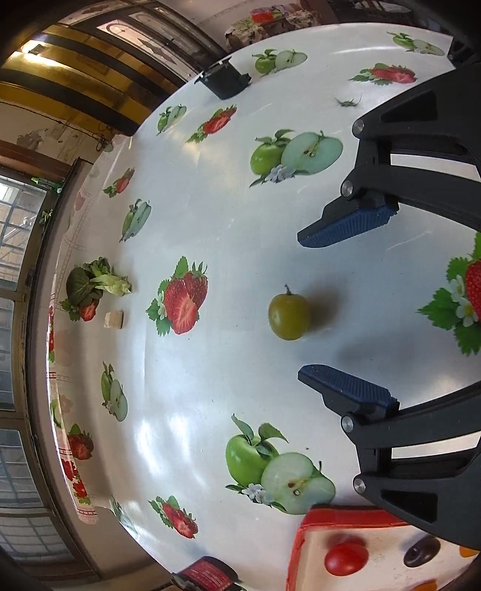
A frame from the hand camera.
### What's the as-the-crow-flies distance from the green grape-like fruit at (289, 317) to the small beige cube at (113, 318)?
23.8cm

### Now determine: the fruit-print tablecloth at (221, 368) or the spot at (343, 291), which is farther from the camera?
the fruit-print tablecloth at (221, 368)

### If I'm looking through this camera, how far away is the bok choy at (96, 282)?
29.0cm

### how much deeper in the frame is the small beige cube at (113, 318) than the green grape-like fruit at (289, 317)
13.8cm

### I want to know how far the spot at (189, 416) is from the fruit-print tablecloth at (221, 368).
6.0cm

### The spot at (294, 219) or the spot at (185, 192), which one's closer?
the spot at (294, 219)

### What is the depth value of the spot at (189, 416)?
18.3cm

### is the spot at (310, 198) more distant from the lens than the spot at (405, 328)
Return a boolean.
true

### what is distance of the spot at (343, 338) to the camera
12.6cm

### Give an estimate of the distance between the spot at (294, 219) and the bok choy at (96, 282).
29.1cm

